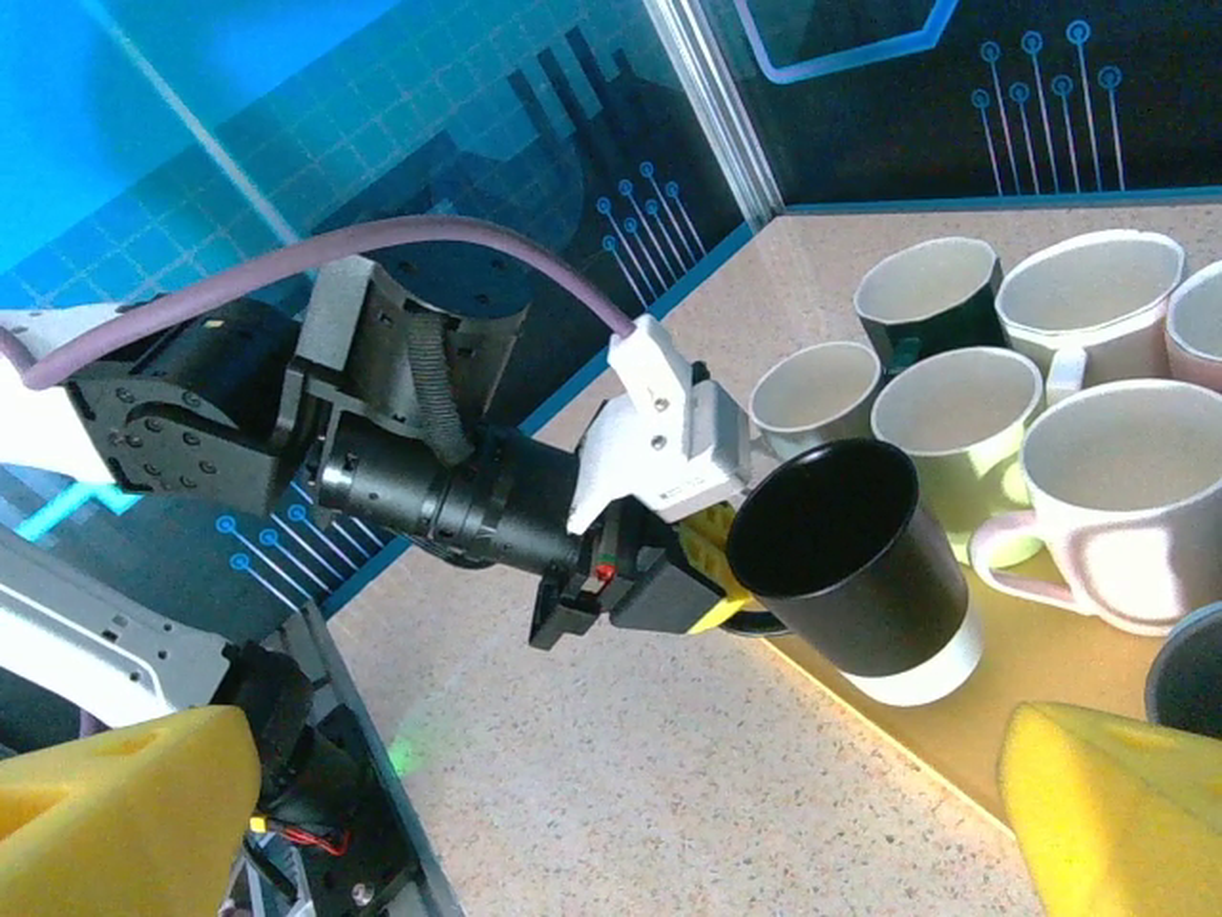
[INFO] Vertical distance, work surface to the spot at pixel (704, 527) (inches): 6
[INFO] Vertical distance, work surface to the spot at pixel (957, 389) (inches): 4
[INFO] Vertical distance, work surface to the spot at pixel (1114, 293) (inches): 4
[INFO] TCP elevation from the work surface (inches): 11
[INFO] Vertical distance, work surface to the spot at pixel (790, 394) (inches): 4
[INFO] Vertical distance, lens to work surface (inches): 14
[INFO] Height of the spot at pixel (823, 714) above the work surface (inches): 0
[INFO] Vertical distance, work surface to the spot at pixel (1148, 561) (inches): 3
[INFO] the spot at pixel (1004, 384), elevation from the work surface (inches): 4
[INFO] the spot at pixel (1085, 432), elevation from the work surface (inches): 4
